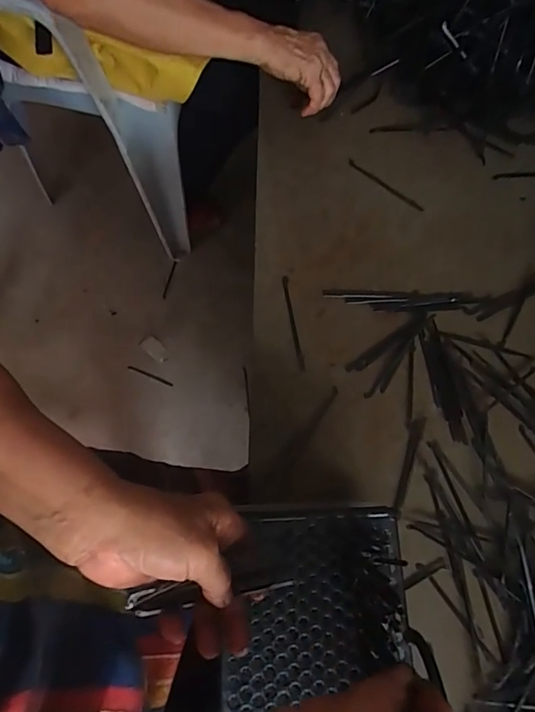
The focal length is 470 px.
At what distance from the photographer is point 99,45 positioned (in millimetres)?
637

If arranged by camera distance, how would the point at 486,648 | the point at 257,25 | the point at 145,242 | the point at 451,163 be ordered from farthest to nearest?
1. the point at 145,242
2. the point at 451,163
3. the point at 257,25
4. the point at 486,648

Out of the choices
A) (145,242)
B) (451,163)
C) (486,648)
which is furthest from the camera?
(145,242)

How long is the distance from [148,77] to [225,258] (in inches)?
17.38

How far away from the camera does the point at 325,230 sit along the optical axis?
21.61 inches

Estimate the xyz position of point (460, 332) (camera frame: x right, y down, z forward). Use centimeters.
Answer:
(22.0, -2.6, 53.0)

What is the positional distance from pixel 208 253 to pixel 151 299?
0.176 metres

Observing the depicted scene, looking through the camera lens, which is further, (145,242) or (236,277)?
(145,242)

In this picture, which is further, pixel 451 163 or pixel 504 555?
pixel 451 163

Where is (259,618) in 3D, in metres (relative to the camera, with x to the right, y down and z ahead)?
(-0.006, 0.197, 0.350)

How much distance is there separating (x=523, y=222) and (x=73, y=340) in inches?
34.90

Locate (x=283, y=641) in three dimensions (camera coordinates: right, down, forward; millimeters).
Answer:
(12, 213, 347)

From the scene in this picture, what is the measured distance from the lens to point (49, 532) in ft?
0.893

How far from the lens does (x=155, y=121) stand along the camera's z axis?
2.521ft

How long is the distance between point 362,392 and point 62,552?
328 millimetres

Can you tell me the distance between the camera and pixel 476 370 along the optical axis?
0.515 m

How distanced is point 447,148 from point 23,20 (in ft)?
1.901

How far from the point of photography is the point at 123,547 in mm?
267

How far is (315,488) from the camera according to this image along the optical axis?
1.541 feet

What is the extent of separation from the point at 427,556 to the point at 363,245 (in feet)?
1.128

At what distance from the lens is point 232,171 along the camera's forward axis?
2.875 feet

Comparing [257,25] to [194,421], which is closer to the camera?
[257,25]

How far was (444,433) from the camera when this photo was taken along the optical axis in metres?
0.490
